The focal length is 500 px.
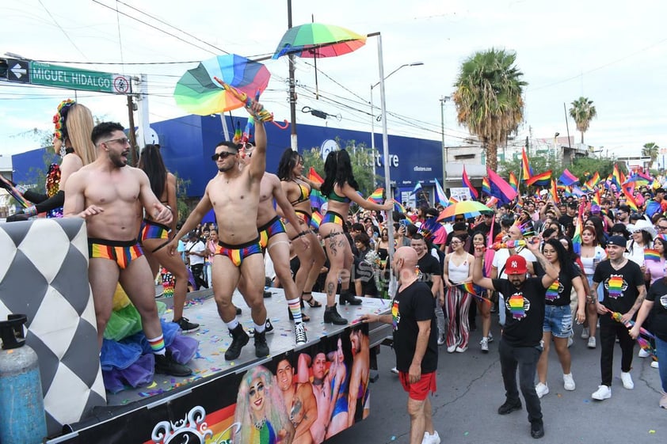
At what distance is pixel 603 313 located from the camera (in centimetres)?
558

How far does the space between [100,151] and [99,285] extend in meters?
0.92

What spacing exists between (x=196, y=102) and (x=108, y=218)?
1.96 metres

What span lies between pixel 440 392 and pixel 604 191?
61.0 feet

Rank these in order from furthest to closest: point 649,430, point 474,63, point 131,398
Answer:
point 474,63 > point 649,430 > point 131,398

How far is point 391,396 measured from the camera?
601 centimetres

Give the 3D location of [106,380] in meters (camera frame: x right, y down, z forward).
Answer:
(-1.53, 1.07, 3.38)

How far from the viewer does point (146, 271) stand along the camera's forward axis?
360cm

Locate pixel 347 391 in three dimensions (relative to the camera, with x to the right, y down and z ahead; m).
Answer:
(0.13, 1.53, 4.52)

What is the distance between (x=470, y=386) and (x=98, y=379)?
15.0ft

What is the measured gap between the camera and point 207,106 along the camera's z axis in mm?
4906

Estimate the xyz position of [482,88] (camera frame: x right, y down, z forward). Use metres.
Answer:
(7.72, -6.95, 25.95)

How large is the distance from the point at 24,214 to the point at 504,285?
4.30m

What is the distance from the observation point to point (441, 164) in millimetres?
33969

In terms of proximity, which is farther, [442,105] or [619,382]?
[442,105]

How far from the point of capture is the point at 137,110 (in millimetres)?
16172

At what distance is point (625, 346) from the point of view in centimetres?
572

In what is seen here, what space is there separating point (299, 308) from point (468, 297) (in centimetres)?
381

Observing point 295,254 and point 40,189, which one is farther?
point 40,189

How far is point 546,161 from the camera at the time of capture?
40.4 metres

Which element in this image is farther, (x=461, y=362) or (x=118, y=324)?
(x=461, y=362)

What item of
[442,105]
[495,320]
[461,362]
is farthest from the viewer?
[442,105]

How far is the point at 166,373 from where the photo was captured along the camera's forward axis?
12.2 feet
